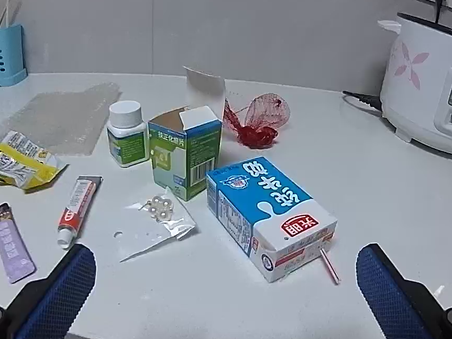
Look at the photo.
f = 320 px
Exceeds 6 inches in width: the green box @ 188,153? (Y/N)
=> N
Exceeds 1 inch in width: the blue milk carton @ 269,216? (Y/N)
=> Y
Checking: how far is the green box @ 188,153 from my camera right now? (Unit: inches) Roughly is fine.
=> 11 inches
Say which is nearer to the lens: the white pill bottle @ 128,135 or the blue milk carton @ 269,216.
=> the blue milk carton
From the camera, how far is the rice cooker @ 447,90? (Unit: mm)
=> 378 millimetres
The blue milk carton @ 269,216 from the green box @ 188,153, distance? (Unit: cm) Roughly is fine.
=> 10 centimetres
